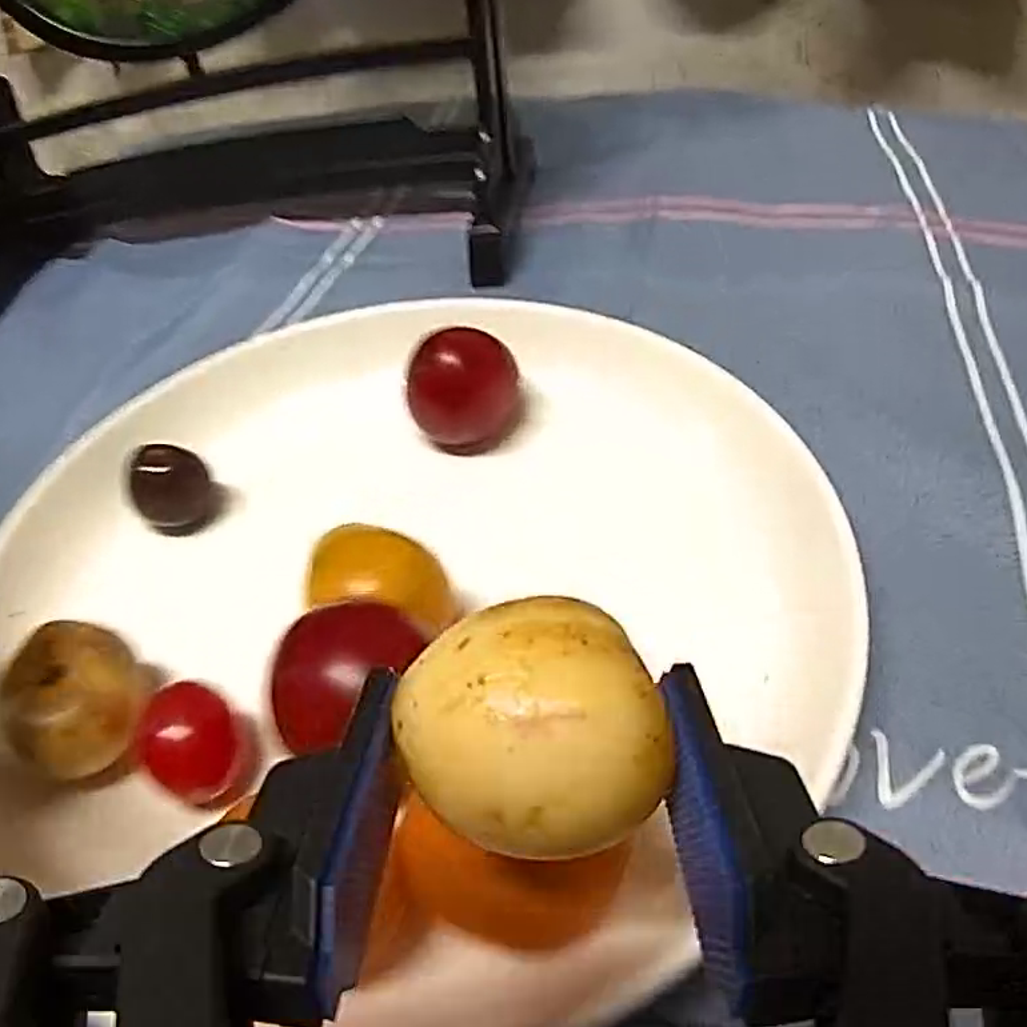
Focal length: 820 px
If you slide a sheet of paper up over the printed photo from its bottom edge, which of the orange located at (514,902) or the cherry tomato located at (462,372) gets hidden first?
The orange
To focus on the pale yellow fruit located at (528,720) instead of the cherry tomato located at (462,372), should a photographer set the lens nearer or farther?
Nearer
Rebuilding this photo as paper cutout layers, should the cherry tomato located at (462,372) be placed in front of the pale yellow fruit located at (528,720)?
No
